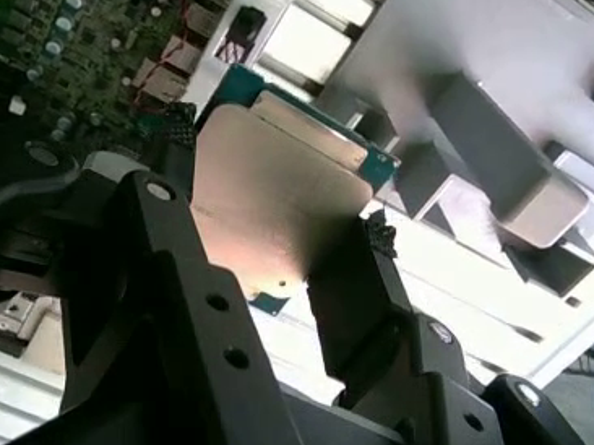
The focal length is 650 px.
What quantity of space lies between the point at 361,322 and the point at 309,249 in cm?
2.7

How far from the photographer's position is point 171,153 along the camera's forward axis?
12.9 cm

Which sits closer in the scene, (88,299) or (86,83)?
(88,299)

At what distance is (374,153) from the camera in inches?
5.79

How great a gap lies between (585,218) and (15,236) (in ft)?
1.415

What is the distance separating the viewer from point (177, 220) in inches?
4.07

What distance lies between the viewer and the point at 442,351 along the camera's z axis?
115 mm

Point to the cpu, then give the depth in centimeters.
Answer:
(278, 189), 14.7 centimeters

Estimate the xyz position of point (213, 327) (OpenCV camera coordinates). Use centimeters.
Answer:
(-1.1, 1.3, 8.0)

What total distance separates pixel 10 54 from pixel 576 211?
297 mm

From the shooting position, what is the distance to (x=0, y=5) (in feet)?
1.091

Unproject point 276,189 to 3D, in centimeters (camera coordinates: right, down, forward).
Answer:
(-0.5, -0.7, 14.7)

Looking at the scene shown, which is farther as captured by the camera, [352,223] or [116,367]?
[352,223]

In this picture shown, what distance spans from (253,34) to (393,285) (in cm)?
11.0

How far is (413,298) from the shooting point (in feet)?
1.604

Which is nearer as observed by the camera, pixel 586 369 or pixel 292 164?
pixel 292 164

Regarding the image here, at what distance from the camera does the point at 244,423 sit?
0.069 metres

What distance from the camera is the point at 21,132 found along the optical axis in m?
0.104
